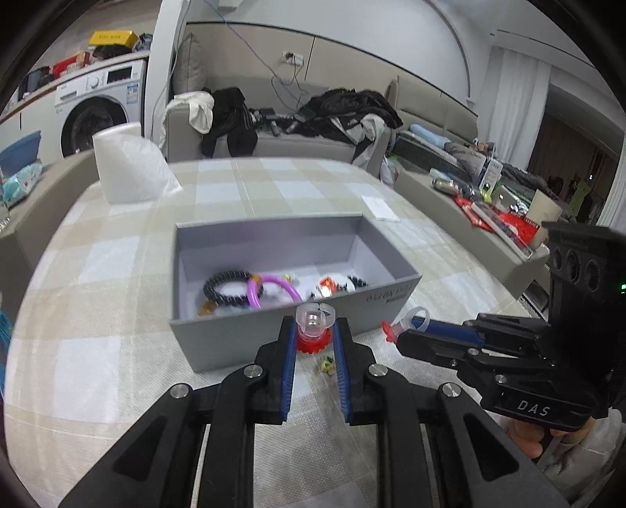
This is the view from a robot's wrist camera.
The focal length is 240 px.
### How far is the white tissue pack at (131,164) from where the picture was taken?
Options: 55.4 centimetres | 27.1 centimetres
27.1 centimetres

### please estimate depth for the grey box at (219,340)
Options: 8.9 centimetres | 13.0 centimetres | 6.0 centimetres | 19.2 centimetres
13.0 centimetres

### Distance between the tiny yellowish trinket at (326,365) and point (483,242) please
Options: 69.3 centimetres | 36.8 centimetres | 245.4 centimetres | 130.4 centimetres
36.8 centimetres

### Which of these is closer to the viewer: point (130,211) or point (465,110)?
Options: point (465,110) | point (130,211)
point (130,211)

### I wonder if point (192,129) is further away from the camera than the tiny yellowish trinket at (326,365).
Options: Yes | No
Yes

